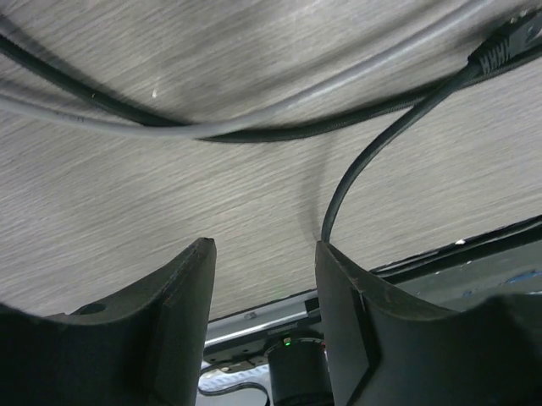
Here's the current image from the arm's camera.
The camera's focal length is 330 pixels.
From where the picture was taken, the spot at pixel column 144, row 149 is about 17.8 centimetres away.
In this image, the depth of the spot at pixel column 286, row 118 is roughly 17.5 centimetres.
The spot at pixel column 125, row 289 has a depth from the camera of 8.8 centimetres.
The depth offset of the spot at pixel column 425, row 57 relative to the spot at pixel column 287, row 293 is -14.4 centimetres.
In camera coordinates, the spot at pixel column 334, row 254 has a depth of 12.0 centimetres.
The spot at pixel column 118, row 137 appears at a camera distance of 17.1 centimetres.
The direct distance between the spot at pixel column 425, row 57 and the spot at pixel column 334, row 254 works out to 11.1 centimetres.
